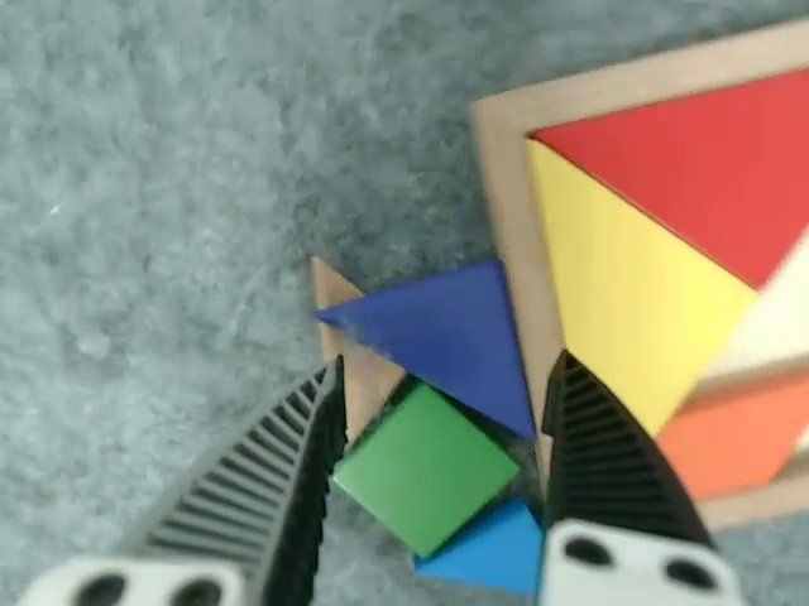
The green square at (425, 467) and the dark blue triangle at (444, 335) are three centimetres apart.
The green square measures three centimetres across.
